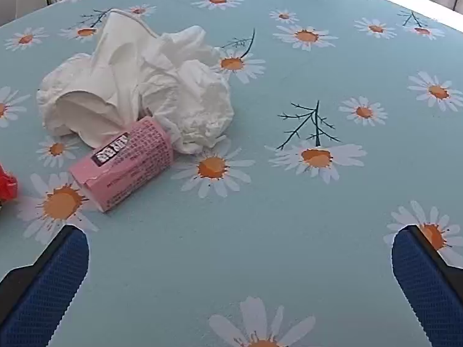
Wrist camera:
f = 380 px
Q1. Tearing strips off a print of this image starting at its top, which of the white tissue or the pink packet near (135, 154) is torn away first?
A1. The white tissue.

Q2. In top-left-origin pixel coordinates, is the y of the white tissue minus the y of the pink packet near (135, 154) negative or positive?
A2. Negative.

